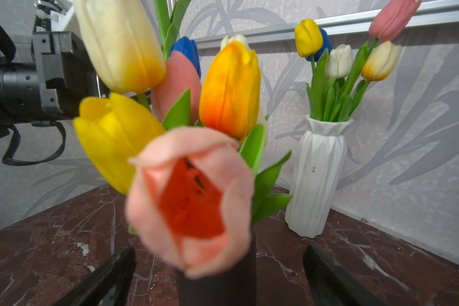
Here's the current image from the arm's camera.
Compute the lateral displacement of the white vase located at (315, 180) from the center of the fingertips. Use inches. right: 7.3 inches
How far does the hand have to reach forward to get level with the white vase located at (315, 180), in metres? 0.199 metres
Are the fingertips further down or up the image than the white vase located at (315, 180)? down
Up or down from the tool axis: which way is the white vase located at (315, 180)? down
